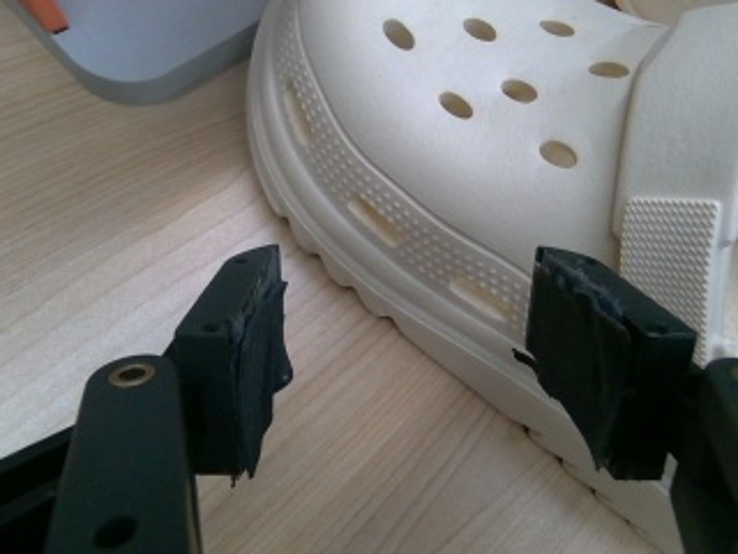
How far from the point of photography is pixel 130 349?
14.5 centimetres

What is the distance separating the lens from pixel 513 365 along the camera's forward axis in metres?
0.145

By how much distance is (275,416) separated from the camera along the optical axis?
0.151m

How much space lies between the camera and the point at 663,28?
0.425 ft

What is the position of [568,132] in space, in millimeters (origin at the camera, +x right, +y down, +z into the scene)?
(47, -34, 120)

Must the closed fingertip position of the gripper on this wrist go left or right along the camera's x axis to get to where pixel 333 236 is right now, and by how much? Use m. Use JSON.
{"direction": "left", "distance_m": 0.018}

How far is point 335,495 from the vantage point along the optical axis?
148 millimetres

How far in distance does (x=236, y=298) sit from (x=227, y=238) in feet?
0.288

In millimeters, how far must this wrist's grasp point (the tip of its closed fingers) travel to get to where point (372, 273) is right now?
40

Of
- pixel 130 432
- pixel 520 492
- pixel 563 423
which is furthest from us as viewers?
pixel 520 492

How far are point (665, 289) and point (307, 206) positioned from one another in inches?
3.78

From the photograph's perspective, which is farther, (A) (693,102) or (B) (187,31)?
(B) (187,31)

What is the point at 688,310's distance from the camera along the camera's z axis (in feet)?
0.343

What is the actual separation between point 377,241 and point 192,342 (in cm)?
8.1

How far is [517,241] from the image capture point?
12.3 cm

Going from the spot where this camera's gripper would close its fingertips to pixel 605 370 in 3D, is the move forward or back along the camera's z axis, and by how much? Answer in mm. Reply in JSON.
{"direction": "back", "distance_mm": 35}

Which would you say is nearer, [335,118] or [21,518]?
[21,518]

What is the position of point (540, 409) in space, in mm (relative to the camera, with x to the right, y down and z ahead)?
(50, 39, 148)

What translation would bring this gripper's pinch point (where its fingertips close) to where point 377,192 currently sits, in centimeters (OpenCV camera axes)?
(-0.5, -2.5, 2.2)

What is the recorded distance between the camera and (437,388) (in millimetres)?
167

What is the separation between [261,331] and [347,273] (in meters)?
0.073

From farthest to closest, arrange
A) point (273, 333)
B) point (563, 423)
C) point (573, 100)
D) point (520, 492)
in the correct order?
point (520, 492)
point (563, 423)
point (573, 100)
point (273, 333)

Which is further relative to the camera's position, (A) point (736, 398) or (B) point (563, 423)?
(B) point (563, 423)

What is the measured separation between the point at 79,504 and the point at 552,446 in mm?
148

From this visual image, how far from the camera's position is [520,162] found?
121mm

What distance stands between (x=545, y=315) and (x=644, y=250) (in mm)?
31

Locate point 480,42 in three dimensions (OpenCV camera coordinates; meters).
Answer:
(0.029, -0.061, 0.131)
